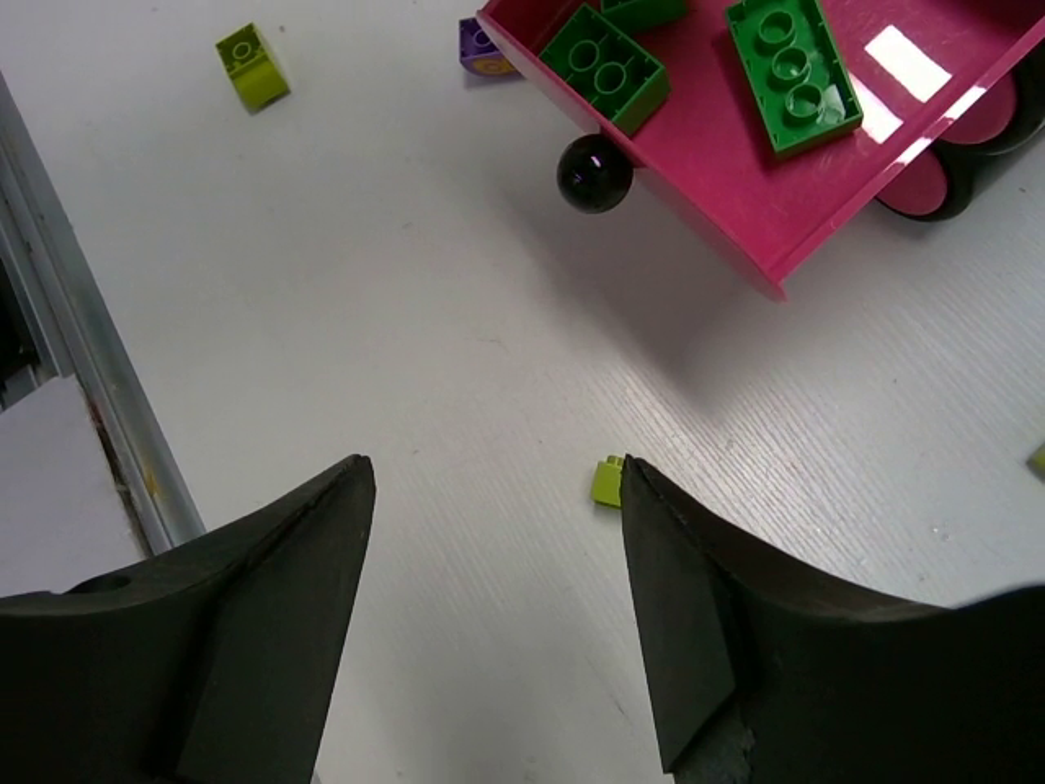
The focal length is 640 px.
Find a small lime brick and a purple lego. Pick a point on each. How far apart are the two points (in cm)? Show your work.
Small lime brick: at (249, 61), depth ≈ 43.7 cm
Purple lego: at (480, 56), depth ≈ 39.4 cm
Offset in the image plane ≈ 16.5 cm
Depth offset = 43.7 - 39.4 = 4.3 cm
Straight-line distance = sqrt(offset in the image plane^2 + depth offset^2) = sqrt(16.5^2 + 4.3^2) = 17.1 cm
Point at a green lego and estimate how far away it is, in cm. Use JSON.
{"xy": [804, 90], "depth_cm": 23.3}
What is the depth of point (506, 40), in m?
0.256
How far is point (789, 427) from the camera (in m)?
0.331
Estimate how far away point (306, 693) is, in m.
0.106
